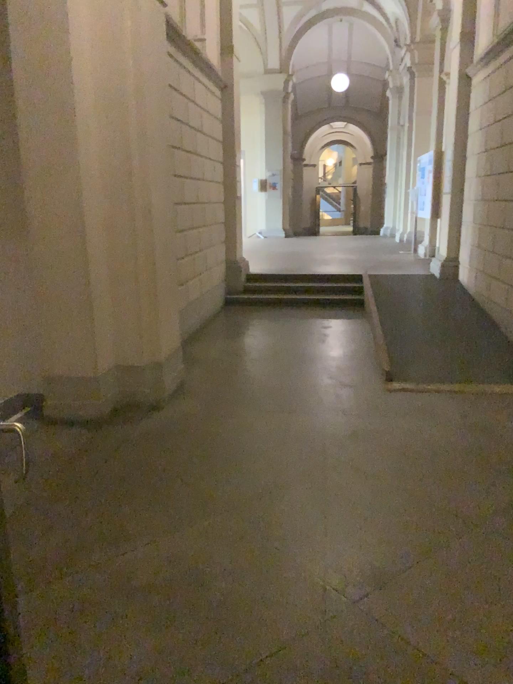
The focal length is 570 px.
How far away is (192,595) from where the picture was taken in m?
2.20

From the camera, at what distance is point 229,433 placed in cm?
379

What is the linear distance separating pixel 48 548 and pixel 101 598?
46 centimetres

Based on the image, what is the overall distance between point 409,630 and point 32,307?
10.8 feet

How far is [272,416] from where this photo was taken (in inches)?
160

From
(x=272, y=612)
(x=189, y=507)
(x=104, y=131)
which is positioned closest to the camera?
(x=272, y=612)

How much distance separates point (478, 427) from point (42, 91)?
3.52 metres

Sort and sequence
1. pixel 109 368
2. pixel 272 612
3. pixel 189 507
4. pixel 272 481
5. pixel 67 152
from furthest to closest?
pixel 109 368 → pixel 67 152 → pixel 272 481 → pixel 189 507 → pixel 272 612

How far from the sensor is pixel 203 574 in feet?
7.62

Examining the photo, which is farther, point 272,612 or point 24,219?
point 24,219

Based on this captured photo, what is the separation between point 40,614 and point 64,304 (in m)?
2.13

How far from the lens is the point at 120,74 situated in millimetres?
3742

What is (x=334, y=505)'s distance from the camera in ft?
9.37

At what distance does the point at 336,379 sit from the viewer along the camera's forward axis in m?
4.86

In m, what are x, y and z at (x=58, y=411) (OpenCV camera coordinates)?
(-1.35, 0.53, 3.92)

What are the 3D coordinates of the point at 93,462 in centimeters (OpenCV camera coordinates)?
(-94, 74, 333)

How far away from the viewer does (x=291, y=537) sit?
2.58m

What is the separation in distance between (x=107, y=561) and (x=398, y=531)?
1298 mm

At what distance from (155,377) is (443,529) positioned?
7.69ft

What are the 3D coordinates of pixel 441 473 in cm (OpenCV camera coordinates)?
(104, 77, 319)

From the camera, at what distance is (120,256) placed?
3998mm

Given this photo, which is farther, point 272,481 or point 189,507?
point 272,481
